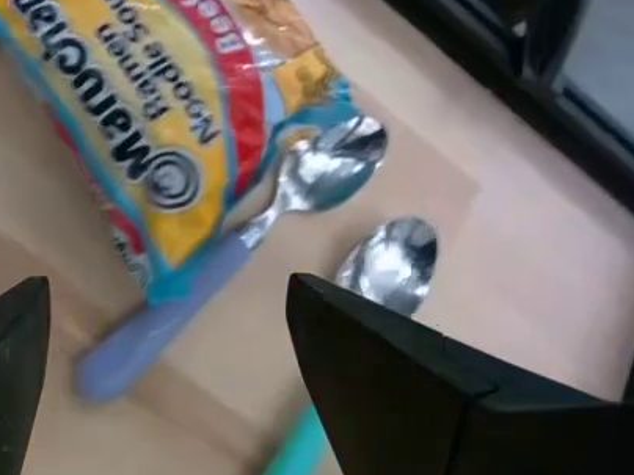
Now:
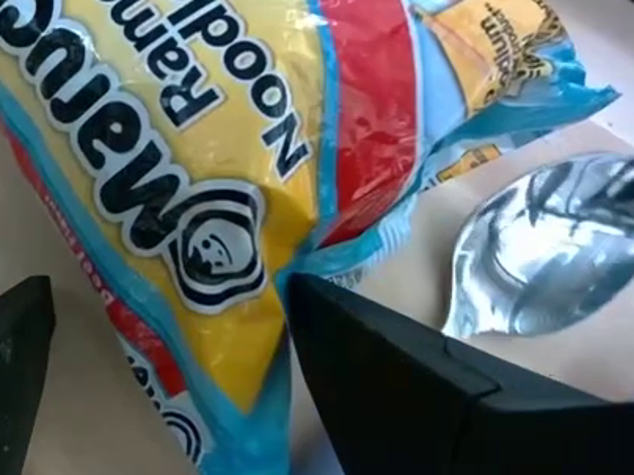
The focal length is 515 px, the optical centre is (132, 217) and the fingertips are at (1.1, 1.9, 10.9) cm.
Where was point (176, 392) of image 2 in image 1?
[139, 254]
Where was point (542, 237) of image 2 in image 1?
[316, 162]
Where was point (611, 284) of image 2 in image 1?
[351, 184]
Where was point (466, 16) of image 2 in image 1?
[289, 70]
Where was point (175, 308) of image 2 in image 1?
[144, 211]
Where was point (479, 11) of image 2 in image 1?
[295, 67]
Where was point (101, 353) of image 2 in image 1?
[90, 231]
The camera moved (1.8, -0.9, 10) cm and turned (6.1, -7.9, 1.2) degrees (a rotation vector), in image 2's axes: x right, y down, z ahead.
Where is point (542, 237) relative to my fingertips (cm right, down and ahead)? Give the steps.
In image 1: (316, 162)
Lens distortion: small
Corrected for the turn = (316, 162) rotated by (-6.1, 7.9, -1.2) degrees = (399, 211)
Shift in x = 399 - 542 = -143 px
Pixels from centre = 399 - 132 = 267 px
Depth = (focal length * move right - pixels from centre * move ahead) / shift = (515 * 1.8 - 267 * 10) / (-143) = (927 - 2670) / (-143) = -1743 / (-143) = 12.2 cm
Right of the camera ≈ 9.9 cm
Down from the camera ≈ 0.5 cm
From the fingertips = (right, down, depth) - fingertips = (9.9, 0.5, 12.2) - (1.1, 1.9, 10.9) = (8.8, -1.4, 1.3) cm
Between the fingers? no
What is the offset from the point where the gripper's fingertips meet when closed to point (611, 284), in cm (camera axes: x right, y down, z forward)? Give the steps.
In image 1: (351, 184)
Lens distortion: small
Corrected for the turn = (351, 184) rotated by (-6.1, 7.9, -1.2) degrees = (440, 233)
Shift in x = 440 - 611 = -171 px
Pixels from centre = 440 - 132 = 308 px
Depth = (focal length * move right - pixels from centre * move ahead) / shift = (515 * 1.8 - 308 * 10) / (-171) = (927 - 3080) / (-171) = -2153 / (-171) = 12.6 cm
Right of the camera ≈ 11.9 cm
Down from the camera ≈ 1.7 cm
From the fingertips = (right, down, depth) - fingertips = (11.9, 1.7, 12.6) - (1.1, 1.9, 10.9) = (10.8, -0.2, 1.7) cm
Between the fingers? no
